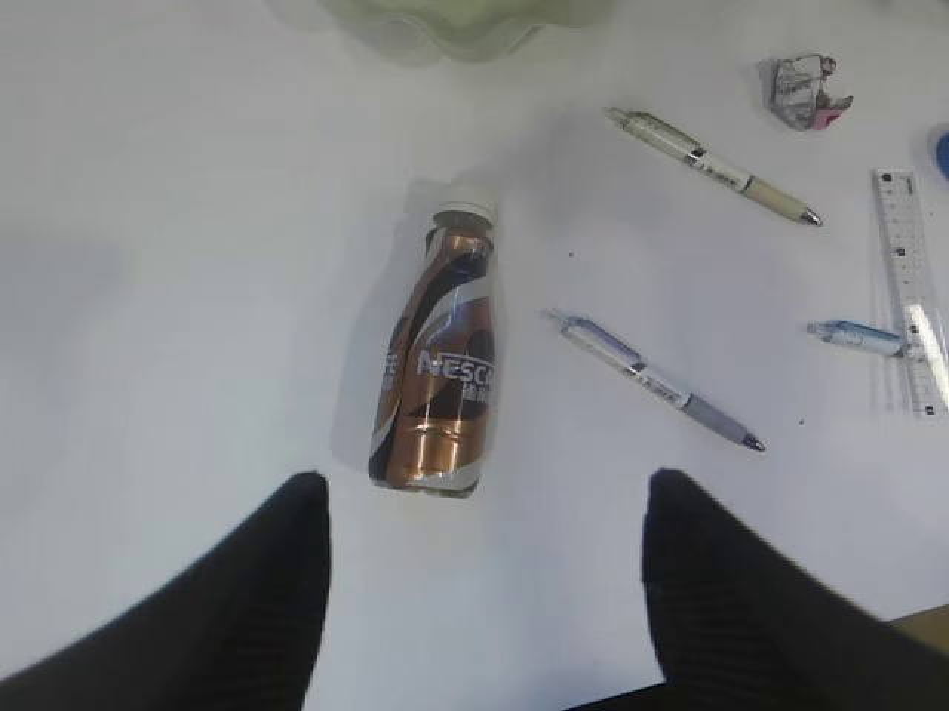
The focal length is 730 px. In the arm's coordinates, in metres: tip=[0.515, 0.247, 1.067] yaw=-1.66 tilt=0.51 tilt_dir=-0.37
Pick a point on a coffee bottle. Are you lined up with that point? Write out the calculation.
Coffee bottle: at (442, 376)
Going straight down, the gripper lands at: (408, 452)
Error right in the picture ≈ 0.016 m
Error up in the picture ≈ 0.037 m
Picture right, in the arm's axes = (cos(yaw), sin(yaw)) = (cos(-1.66), sin(-1.66)) = (-0.089, -0.996)
Picture up, in the arm's axes = (-sin(yaw), cos(yaw)) = (0.996, -0.089)
Move = error right × picture right + error up × picture up = 0.016 × (-0.089, -0.996) + 0.037 × (0.996, -0.089) = (0.035, -0.019) m
Target = tip + move = (0.515, 0.247) + (0.035, -0.019) = (0.550, 0.228) m
Distance to move = √(0.035² + (-0.019)²) = 0.040 m
Lined up (within 0.02 m)? 0.040 ≥ 0.02, so no
